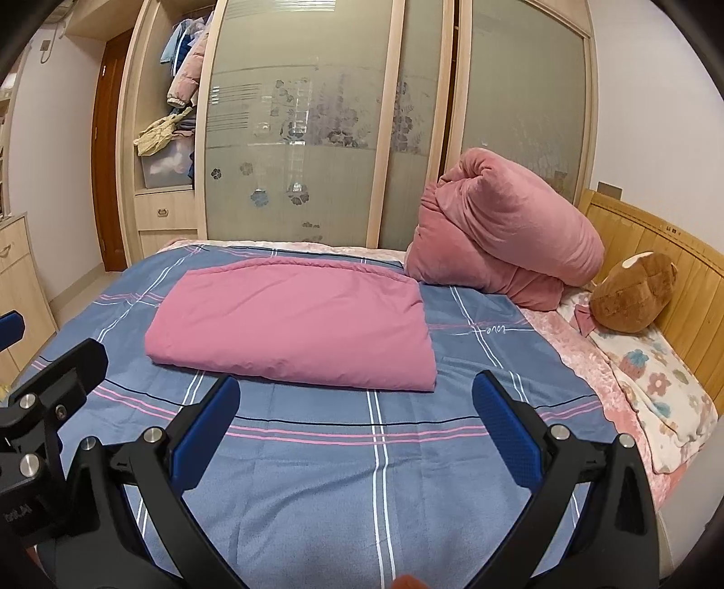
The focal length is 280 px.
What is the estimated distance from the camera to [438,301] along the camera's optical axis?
79.9cm

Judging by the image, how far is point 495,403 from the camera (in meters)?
0.093

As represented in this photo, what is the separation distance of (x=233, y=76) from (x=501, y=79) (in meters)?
1.142

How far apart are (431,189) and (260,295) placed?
0.711m

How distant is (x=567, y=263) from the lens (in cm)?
70.4

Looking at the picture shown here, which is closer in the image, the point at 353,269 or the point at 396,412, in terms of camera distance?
the point at 396,412

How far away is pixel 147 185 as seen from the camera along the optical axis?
1.032m

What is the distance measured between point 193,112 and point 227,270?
3.267 ft

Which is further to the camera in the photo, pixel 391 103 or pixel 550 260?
pixel 391 103

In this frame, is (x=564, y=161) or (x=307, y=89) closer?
(x=307, y=89)

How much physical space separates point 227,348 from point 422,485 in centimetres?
37.4

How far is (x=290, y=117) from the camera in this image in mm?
916

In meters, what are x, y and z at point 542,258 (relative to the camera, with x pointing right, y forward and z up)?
(0.555, 0.702, 0.110)

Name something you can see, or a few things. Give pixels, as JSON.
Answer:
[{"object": "wooden headboard", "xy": [695, 302]}, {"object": "floral pillow", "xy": [656, 385]}, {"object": "brown plush toy", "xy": [631, 292]}]

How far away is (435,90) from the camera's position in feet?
2.949

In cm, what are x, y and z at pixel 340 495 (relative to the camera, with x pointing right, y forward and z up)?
(-2.3, 28.8, -25.6)

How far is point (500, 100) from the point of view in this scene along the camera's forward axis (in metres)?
0.877

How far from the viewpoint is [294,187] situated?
106.3 cm
